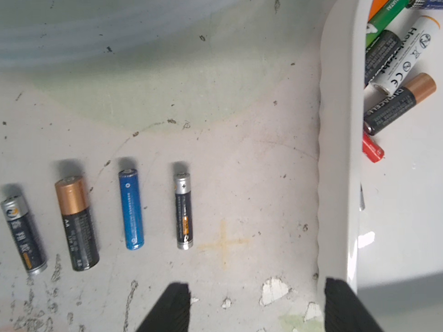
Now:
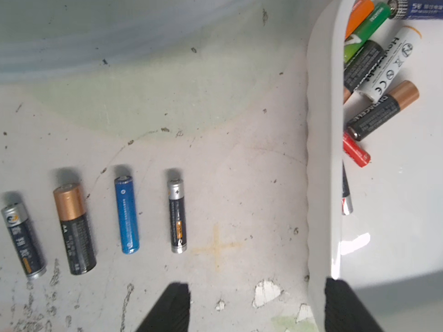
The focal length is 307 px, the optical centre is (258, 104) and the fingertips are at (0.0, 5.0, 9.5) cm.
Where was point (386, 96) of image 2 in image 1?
[401, 89]
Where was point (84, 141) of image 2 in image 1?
[88, 132]
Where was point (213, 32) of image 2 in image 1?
[223, 19]
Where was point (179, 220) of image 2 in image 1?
[186, 215]
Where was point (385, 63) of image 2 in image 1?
[402, 55]
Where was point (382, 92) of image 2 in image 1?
[398, 85]
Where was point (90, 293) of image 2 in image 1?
[93, 289]
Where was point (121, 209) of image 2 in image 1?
[126, 203]
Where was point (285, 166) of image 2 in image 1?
[296, 161]
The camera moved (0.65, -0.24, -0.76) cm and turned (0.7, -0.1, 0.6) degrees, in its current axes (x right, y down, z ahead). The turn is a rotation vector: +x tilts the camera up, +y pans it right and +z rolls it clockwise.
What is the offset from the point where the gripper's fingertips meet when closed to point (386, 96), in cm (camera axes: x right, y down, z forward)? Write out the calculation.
Match in image 1: (401, 89)
Lens distortion: small
With the camera's turn undone = (401, 89) rotated by (-0.7, 0.1, -0.6) degrees = (401, 91)
Shift in x = 401 − 386 = 15 px
Pixels from centre = 401 − 258 = 143 px
Depth = (focal length × move right − pixels from centre × move ahead) ÷ shift = (307 × 0.65 − 143 × (-0.76)) ÷ 15 = (199.55 − (-108.68)) ÷ 15 = 308.23 ÷ 15 = 20.5 cm
Right of the camera = (x − centre x) × depth ÷ focal length = (386 − 258) × 20.5 ÷ 307 = 8.5 cm
Down from the camera = (y − centre y) × depth ÷ focal length = (96 − 104) × 20.5 ÷ 307 = -0.5 cm
From the fingertips = (right, down, depth) − fingertips = (8.5, -0.5, 20.5) − (0.0, 5.0, 9.5) = (8.5, -5.5, 11.0) cm
If I closed now, would that point be between the fingertips? no
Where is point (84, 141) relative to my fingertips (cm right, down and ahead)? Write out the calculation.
Match in image 1: (88, 132)
Lens distortion: small
With the camera's turn undone = (88, 132) rotated by (-0.7, 0.1, -0.6) degrees = (89, 138)
Shift in x = 89 − 84 = 5 px, too small to triangulate
Estimated depth ≈ 17.9 cm
Right of the camera ≈ -10.1 cm
Down from the camera ≈ 2.0 cm
From the fingertips = (right, down, depth) − fingertips = (-10.1, 2.0, 17.9) − (0.0, 5.0, 9.5) = (-10.1, -3.0, 8.4) cm
If I closed now, would that point be between the fingertips? no
